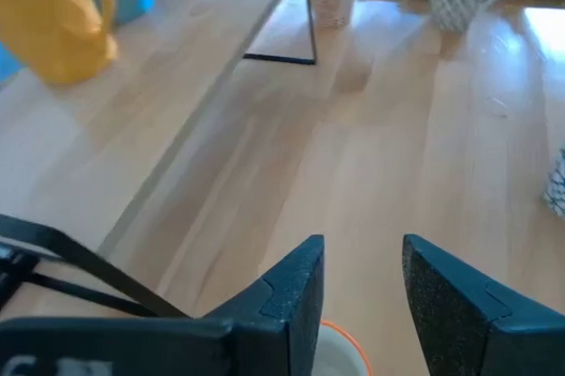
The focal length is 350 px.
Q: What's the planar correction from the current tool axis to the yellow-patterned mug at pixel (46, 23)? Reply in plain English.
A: 22.8 cm to the left and 8.4 cm up.
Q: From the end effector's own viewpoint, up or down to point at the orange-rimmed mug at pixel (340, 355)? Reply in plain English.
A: The answer is down.
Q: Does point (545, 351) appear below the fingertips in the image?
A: Yes.
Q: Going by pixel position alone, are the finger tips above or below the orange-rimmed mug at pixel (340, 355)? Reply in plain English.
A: The finger tips appear above the orange-rimmed mug at pixel (340, 355) in the photo.
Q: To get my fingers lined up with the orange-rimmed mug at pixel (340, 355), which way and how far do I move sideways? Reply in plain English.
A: 0.4 cm to the left, more or less.
